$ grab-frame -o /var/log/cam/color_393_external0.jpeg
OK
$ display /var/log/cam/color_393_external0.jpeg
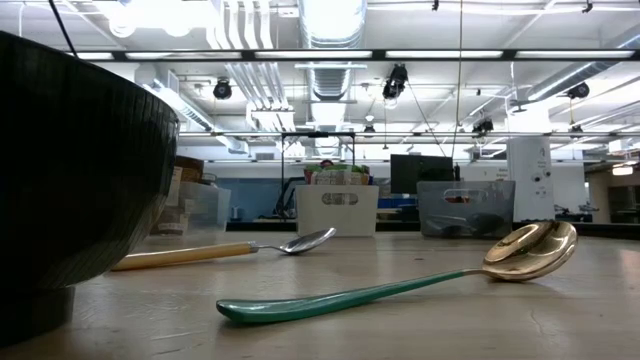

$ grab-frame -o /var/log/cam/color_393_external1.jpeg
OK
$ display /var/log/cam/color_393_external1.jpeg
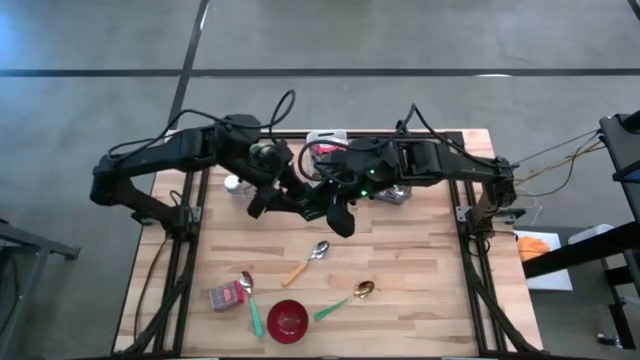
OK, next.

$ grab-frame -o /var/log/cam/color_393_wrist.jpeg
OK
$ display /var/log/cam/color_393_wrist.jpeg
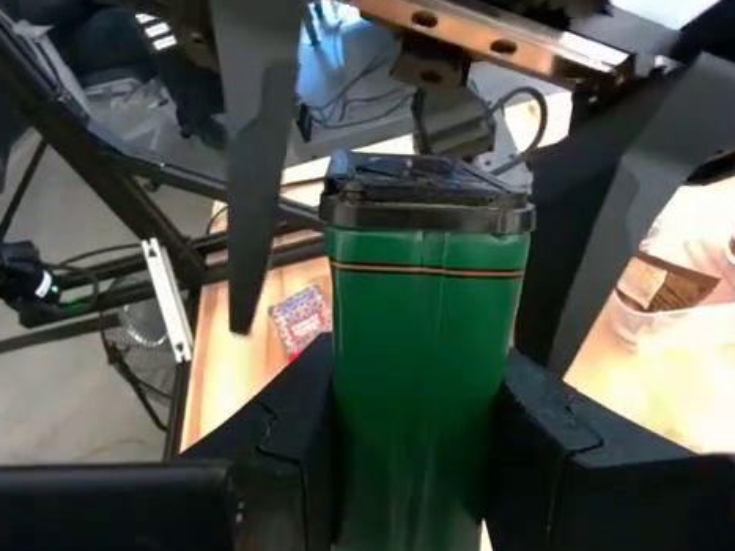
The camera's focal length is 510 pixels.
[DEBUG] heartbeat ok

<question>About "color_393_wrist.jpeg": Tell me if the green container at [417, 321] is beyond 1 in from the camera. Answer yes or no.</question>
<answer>yes</answer>
